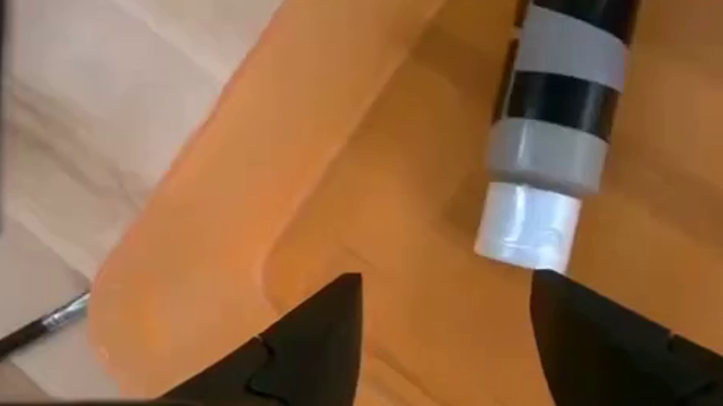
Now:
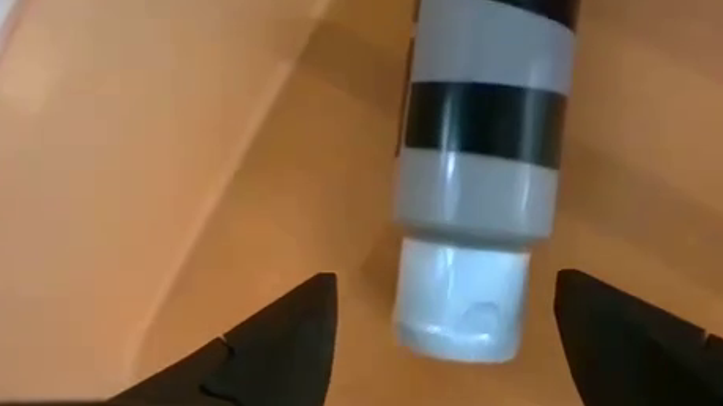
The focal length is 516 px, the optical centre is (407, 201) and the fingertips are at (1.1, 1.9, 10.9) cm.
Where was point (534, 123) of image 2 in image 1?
[595, 107]
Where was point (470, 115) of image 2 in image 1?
[547, 97]
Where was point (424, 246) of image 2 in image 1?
[506, 185]
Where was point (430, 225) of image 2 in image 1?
[513, 170]
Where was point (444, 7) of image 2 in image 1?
[542, 19]
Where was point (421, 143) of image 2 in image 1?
[509, 114]
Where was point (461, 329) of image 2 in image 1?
[530, 245]
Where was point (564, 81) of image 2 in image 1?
[619, 81]
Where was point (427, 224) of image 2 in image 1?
[511, 169]
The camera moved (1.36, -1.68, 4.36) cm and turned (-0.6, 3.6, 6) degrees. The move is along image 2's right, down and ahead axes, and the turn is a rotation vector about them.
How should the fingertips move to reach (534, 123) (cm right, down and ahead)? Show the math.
Same point in image 1: (595, 107)
Lens distortion: small
Without the rotation = (595, 107) rotated by (0.6, -3.6, -6) degrees = (549, 86)
Disparity in y = 86 − 123 = -37 px
Pixels from centre = 86 − 201 = -115 px
Depth = (focal length × move down − pixels from centre × move ahead) / disparity = (516 × (-1.68) − (-115) × 4.36) / (-37) = (-866.88 − (-501.4)) / (-37) = -365.48 / (-37) = 9.9 cm
Right of the camera = (x − centre x) × depth / focal length = (534 − 407) × 9.9 / 516 = 2.4 cm
Down from the camera = (y − centre y) × depth / focal length = (123 − 201) × 9.9 / 516 = -1.5 cm
Offset = (right, down, depth) − fingertips = (2.4, -1.5, 9.9) − (1.1, 1.9, 10.9) = (1.3, -3.4, -1.0) cm
Between the fingers? no
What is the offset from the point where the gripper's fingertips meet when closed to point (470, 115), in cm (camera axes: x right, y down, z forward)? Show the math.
Same point in image 1: (547, 97)
Lens distortion: small
Without the rotation = (547, 97) rotated by (0.6, -3.6, -6) degrees = (501, 81)
Disparity in y = 81 − 115 = -34 px
Pixels from centre = 81 − 201 = -120 px
Depth = (focal length × move down − pixels from centre × move ahead) / disparity = (516 × (-1.68) − (-120) × 4.36) / (-34) = (-866.88 − (-523.2)) / (-34) = -343.68 / (-34) = 10.1 cm
Right of the camera = (x − centre x) × depth / focal length = (470 − 407) × 10.1 / 516 = 1.2 cm
Down from the camera = (y − centre y) × depth / focal length = (115 − 201) × 10.1 / 516 = -1.7 cm
Offset = (right, down, depth) − fingertips = (1.2, -1.7, 10.1) − (1.1, 1.9, 10.9) = (0.1, -3.6, -0.8) cm
Between the fingers? no
